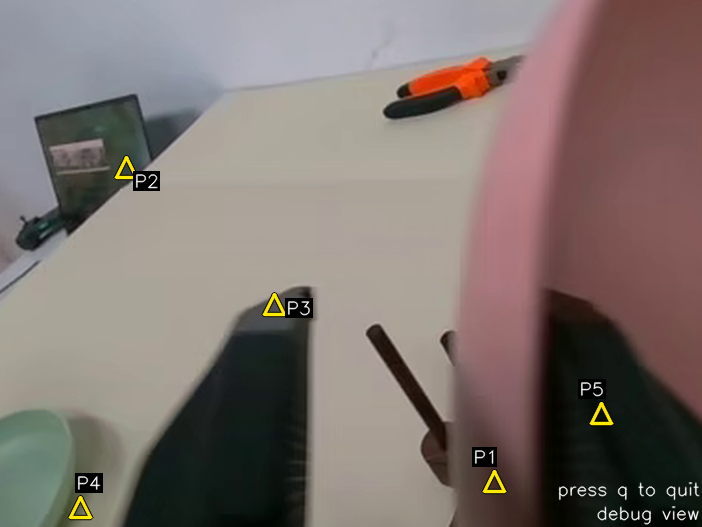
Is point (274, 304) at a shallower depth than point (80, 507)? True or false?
true
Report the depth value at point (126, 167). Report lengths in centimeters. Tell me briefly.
Approximately 103.3 centimetres.
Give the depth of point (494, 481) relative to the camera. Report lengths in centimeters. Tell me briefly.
I'd say 7.6 centimetres.
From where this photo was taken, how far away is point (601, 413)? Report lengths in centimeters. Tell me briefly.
That's 6.9 centimetres.
